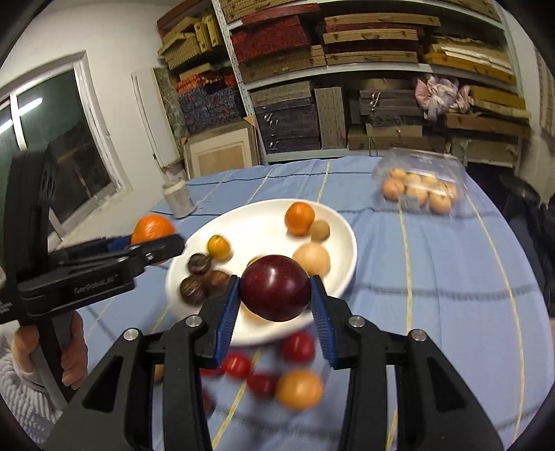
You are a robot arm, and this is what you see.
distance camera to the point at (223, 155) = 1380 mm
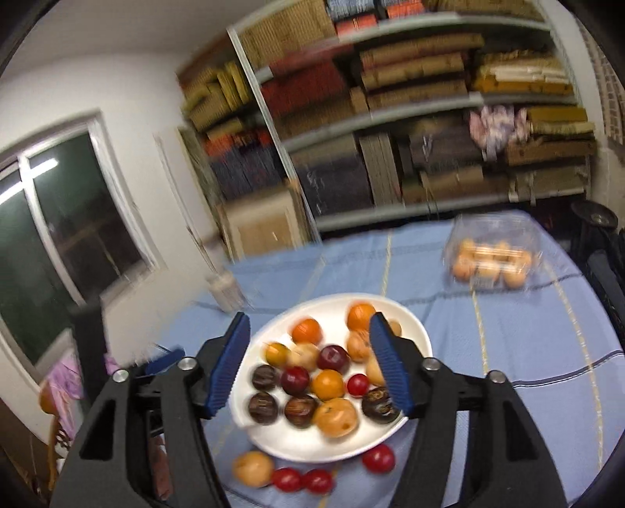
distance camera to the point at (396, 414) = 181 mm
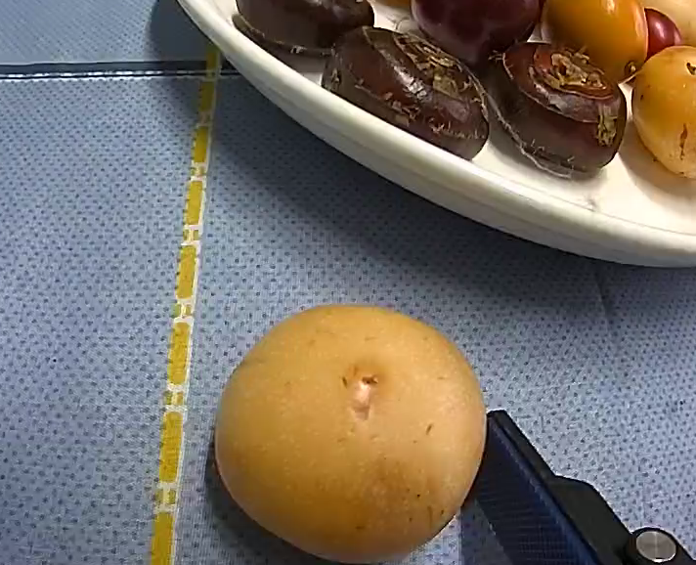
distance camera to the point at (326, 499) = 85 mm
